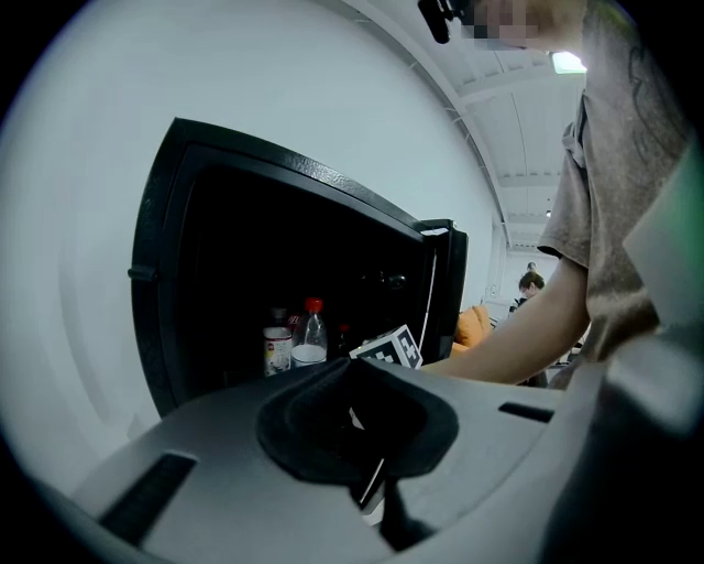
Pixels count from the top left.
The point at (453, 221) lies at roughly 24.8 centimeters from the camera.
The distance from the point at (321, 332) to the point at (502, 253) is 444.9 centimeters.
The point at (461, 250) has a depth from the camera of 25.7 centimeters.
